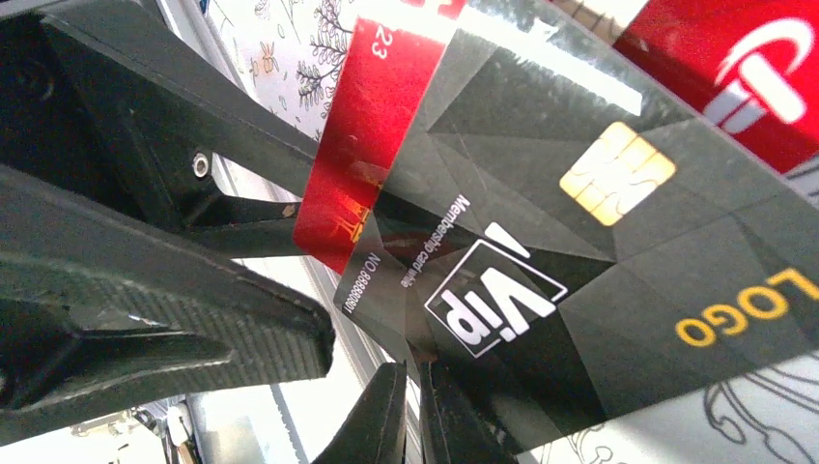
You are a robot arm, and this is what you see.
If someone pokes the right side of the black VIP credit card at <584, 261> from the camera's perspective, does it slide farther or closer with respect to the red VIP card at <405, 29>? closer
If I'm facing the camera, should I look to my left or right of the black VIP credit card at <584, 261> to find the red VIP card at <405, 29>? right
